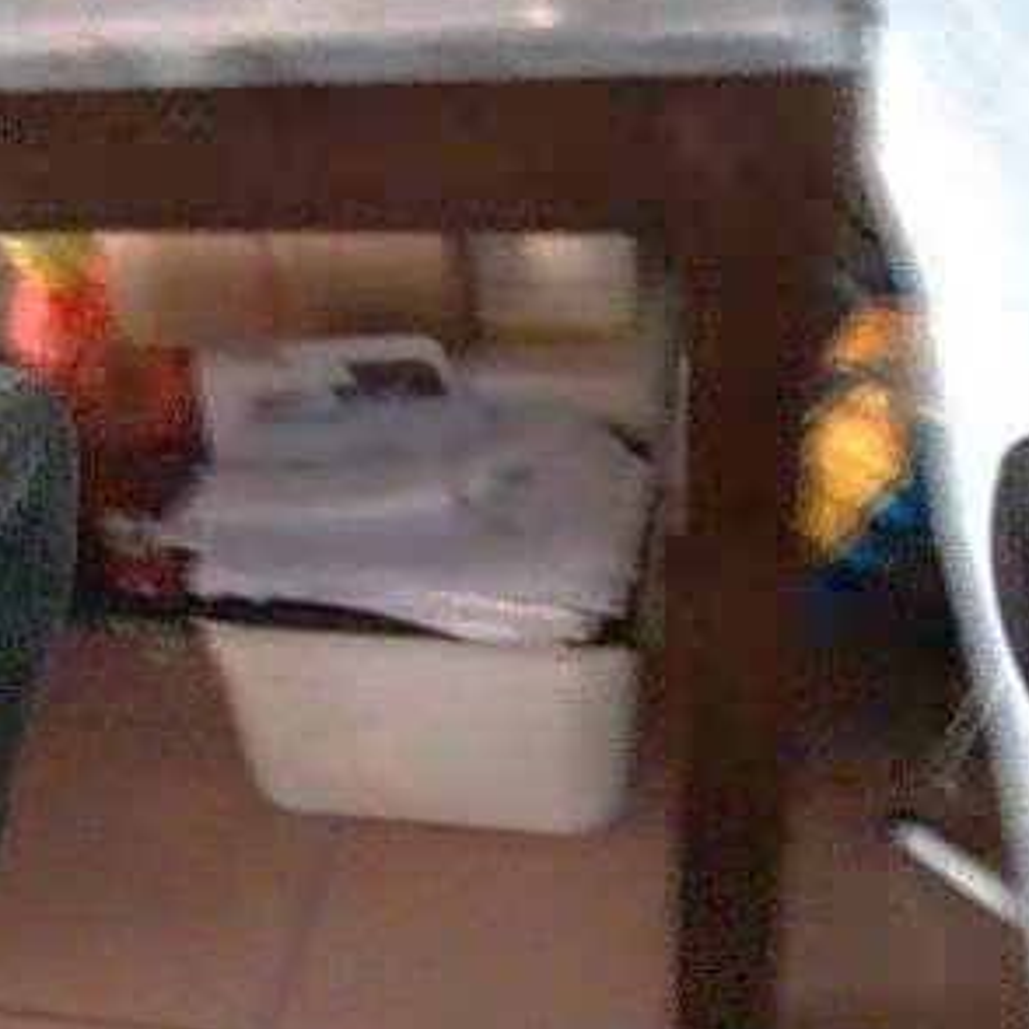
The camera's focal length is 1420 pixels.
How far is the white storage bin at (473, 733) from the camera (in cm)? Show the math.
Physical size ≈ 29.9 cm
Edge pixels: (233, 717), (634, 745)
Apparent size = sqrt((634 - 233)^2 + (745 - 717)^2) = 402 px
Depth = focal length * physical size / apparent size = 1420 * 29.9 / 402 = 105.6 cm
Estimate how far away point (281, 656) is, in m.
1.008
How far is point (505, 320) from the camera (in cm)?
114.7
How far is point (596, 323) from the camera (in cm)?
113.8
